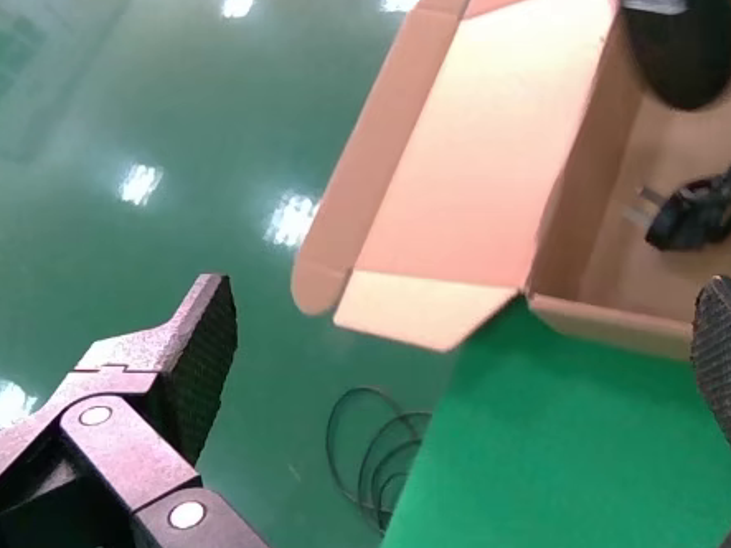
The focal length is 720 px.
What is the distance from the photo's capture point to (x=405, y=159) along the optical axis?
1.748 ft

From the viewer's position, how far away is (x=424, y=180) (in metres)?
0.508

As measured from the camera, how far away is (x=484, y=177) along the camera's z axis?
18.64 inches

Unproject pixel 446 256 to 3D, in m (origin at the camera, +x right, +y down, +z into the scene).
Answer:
(0.053, -0.011, 0.462)

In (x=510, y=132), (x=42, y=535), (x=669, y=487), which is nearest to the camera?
(x=42, y=535)

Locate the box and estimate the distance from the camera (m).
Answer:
(462, 311), 0.420 m

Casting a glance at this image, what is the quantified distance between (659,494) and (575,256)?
0.452ft

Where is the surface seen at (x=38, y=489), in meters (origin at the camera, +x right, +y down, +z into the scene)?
(-0.045, 0.030, 0.103)

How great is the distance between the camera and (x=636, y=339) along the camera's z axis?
355mm

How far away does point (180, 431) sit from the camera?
5.06 inches

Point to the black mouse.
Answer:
[677, 22]

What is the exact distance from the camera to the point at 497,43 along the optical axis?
1.698 ft

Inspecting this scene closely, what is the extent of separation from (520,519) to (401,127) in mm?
298

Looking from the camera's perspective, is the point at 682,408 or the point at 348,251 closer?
the point at 682,408

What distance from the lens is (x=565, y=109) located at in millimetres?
450

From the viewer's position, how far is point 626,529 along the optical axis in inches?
14.01

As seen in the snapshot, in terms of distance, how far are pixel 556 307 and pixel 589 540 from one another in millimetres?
121

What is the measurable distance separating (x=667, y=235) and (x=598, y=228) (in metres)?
0.054

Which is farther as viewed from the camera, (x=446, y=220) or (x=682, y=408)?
(x=446, y=220)
